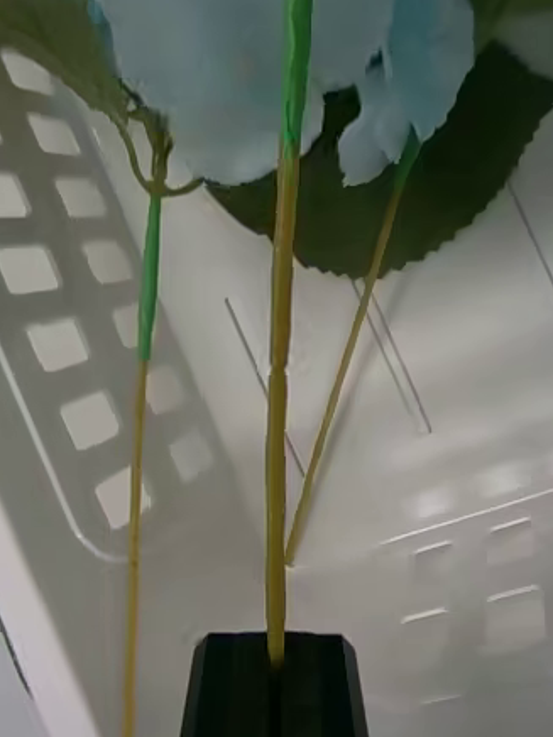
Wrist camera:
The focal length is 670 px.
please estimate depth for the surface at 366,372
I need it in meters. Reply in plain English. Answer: The surface at 366,372 lies at roughly 0.241 meters from the camera.
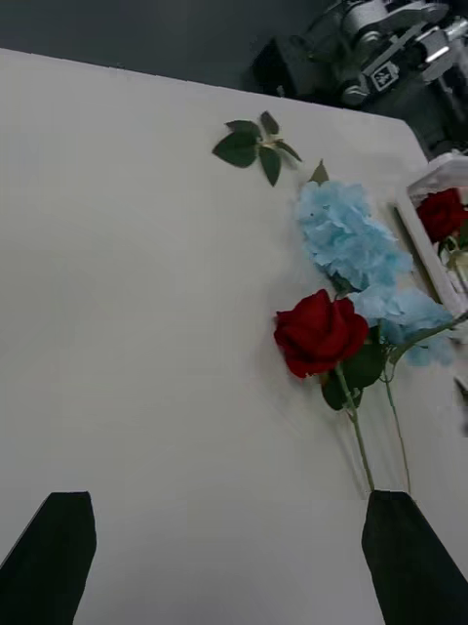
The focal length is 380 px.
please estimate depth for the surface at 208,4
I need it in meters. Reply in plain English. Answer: The surface at 208,4 lies at roughly 2.106 meters from the camera.
